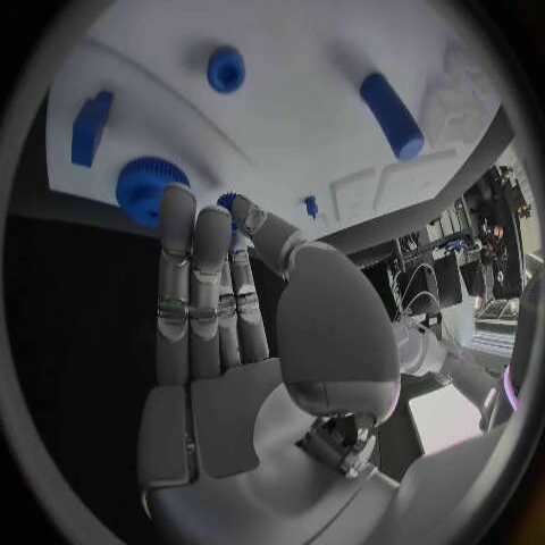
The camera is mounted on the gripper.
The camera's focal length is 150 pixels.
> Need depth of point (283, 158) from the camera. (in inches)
4.0 inches
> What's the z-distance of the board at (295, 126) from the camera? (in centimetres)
7.5 centimetres
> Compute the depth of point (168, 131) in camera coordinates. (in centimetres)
6.3 centimetres
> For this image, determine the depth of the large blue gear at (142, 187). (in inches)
3.1 inches
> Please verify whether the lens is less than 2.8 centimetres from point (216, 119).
no
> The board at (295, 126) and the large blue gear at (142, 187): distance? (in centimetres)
10.6 centimetres
